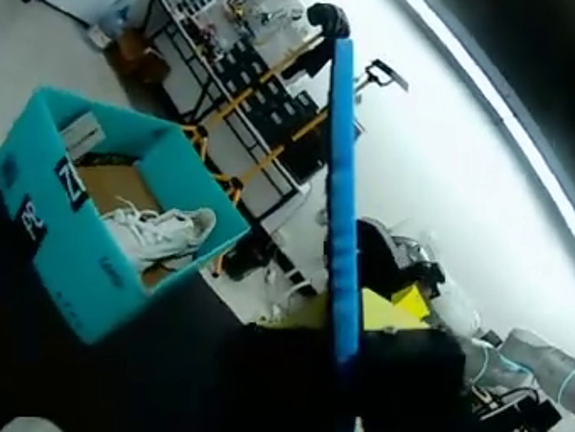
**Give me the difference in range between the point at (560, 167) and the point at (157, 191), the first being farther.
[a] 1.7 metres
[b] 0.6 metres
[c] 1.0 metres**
[a] 1.7 metres

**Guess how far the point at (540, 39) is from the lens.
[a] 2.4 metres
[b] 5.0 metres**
[a] 2.4 metres

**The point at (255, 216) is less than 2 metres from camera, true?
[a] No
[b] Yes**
[a] No

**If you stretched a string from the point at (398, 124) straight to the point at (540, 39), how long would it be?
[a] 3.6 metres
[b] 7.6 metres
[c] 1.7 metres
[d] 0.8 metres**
[c] 1.7 metres

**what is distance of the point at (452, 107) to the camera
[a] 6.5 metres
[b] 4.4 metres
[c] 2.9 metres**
[c] 2.9 metres

